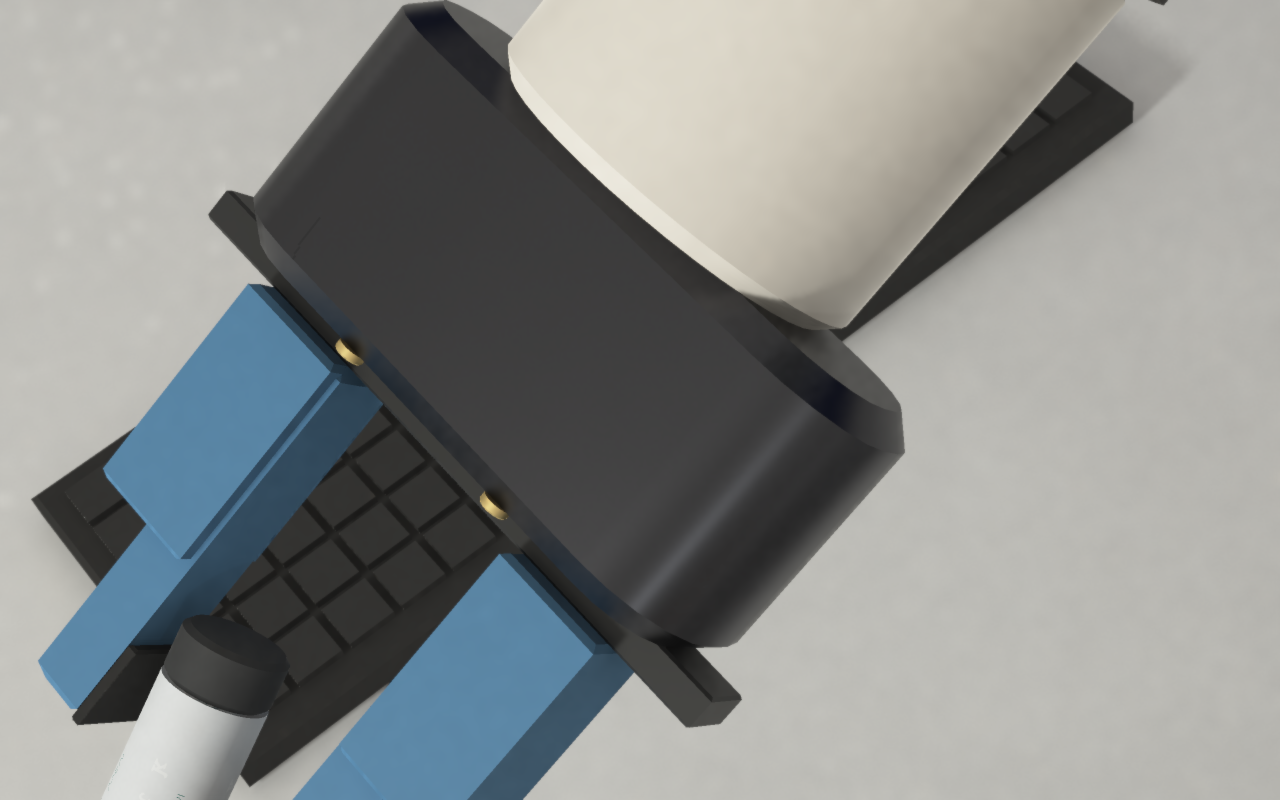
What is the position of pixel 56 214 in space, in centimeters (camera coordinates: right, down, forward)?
(-20.9, -6.7, 81.7)

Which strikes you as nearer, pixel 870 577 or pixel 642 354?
pixel 642 354

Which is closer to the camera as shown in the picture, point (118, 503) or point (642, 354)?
point (642, 354)

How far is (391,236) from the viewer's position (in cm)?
33.4

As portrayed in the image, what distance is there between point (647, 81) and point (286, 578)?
0.413 metres

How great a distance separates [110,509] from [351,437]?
37.1 centimetres

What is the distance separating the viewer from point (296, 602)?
26.91 inches

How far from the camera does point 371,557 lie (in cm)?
68.9

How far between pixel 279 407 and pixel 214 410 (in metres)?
0.012

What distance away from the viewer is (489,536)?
2.251 ft

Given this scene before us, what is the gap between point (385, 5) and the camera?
0.852 meters

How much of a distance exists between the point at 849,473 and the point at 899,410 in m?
0.017

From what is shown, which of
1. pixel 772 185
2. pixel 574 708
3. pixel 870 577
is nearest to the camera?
pixel 772 185

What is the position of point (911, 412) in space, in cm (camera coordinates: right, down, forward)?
(8.4, 0.4, 70.8)

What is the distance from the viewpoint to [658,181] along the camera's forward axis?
306mm

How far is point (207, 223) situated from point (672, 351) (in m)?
0.516

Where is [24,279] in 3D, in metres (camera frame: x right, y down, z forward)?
(-0.216, -0.042, 0.801)

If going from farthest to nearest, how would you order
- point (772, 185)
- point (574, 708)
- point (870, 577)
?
point (870, 577), point (574, 708), point (772, 185)

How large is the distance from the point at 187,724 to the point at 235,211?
8.1 centimetres

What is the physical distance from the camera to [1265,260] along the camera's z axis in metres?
0.720

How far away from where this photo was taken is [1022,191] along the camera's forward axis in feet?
2.427

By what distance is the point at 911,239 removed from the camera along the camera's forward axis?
326mm

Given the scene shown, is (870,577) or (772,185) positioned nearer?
(772,185)
